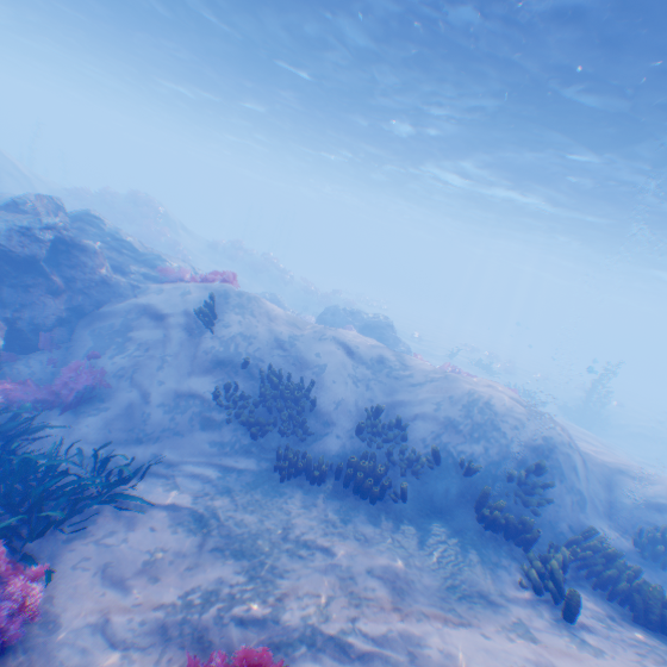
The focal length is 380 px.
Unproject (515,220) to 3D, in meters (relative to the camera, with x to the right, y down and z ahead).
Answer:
(16.74, -10.25, 35.54)

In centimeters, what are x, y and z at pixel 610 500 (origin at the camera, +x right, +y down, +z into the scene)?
(737, 448, 990)

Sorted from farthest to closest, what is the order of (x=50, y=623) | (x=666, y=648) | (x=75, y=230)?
(x=75, y=230), (x=666, y=648), (x=50, y=623)

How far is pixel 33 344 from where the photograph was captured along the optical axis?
10.1m

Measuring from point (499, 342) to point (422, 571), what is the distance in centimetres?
5303

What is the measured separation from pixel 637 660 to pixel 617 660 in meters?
0.35

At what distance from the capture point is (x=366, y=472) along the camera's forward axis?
8428mm

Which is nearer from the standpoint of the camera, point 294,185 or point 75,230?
point 75,230

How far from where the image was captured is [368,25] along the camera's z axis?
13.3m

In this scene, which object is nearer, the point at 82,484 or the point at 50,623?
the point at 50,623

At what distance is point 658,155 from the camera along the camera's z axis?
49.3ft

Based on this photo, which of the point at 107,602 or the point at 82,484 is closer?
the point at 107,602

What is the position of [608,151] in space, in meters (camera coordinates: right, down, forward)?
(11.43, -7.50, 16.16)

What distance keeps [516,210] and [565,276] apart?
42.9 m

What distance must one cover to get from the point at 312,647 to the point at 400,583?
6.21ft

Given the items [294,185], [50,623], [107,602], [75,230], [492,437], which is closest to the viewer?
[50,623]

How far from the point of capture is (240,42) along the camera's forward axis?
59.5 ft

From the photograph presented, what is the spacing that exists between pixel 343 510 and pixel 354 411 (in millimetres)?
3050

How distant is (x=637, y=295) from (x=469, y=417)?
64.8m

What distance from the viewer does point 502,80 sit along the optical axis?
13.7 metres

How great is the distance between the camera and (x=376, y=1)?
39.1ft

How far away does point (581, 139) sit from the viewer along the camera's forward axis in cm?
1593

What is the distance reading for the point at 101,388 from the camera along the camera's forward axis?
32.1 ft
